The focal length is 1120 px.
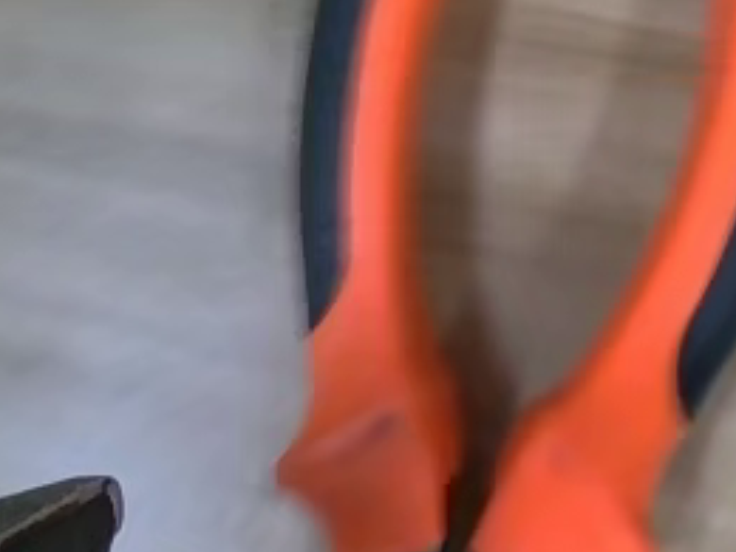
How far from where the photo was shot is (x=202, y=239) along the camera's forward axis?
0.140m

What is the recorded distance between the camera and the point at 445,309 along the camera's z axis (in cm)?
13.9

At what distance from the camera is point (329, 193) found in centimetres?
13.2

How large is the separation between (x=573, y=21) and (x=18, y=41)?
0.228ft

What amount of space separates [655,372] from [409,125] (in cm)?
4.1

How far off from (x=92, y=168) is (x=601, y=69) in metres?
0.064

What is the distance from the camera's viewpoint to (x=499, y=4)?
0.450 feet

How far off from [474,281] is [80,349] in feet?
0.167

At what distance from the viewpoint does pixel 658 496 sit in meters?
0.130

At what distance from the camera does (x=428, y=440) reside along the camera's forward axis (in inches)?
4.97

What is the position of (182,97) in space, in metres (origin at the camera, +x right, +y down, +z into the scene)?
(-0.023, -0.022, 0.141)

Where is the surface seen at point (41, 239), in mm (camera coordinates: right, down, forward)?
(-42, -5, 145)

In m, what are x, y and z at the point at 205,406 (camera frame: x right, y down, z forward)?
(-0.020, 0.016, 0.139)

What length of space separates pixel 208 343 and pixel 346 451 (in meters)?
0.024

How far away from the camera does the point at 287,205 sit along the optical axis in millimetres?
138

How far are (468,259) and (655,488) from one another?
0.036 m

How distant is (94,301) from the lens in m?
0.143

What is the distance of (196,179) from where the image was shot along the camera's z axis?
0.140 m
